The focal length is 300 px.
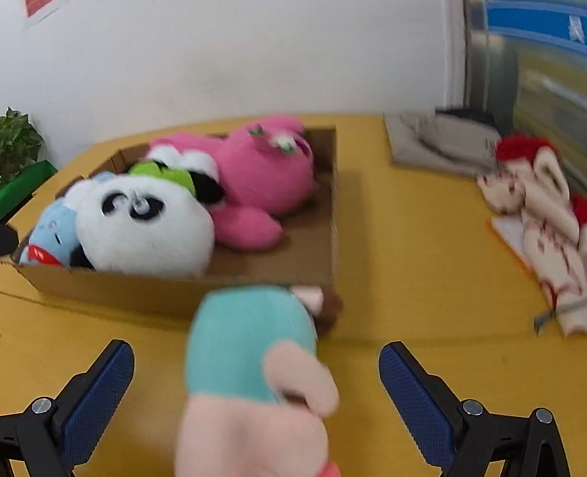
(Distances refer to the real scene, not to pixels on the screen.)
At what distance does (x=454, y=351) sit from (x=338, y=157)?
1.355 ft

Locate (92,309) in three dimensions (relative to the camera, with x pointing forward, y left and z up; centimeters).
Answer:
(28.3, 23.4, -8.1)

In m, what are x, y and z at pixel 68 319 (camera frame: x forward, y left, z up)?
(0.274, 0.271, -0.096)

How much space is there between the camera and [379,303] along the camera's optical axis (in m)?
0.278

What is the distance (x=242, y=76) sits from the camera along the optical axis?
2.483 feet

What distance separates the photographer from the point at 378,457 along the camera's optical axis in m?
0.164

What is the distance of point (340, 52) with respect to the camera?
697mm

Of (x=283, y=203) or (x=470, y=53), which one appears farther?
(x=470, y=53)

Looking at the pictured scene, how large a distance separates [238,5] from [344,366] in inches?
33.92

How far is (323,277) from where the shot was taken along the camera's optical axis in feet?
0.996

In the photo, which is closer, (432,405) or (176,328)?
(432,405)

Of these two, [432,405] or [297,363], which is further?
[297,363]

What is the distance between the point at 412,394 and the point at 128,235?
238mm

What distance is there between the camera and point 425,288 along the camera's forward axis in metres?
0.288

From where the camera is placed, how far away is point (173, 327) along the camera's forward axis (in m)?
0.263

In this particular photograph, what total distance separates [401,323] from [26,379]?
1.338 ft

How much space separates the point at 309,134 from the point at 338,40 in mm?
456

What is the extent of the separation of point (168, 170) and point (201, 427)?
260 mm

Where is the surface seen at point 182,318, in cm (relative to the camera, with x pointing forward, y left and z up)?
(26.5, 10.6, -7.7)

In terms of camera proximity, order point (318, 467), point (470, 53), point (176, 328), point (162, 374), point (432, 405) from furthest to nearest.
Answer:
point (470, 53), point (176, 328), point (162, 374), point (318, 467), point (432, 405)

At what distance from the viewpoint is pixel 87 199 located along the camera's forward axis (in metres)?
0.253

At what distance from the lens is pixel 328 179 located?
18.48 inches

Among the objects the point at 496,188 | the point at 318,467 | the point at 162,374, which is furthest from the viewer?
the point at 496,188
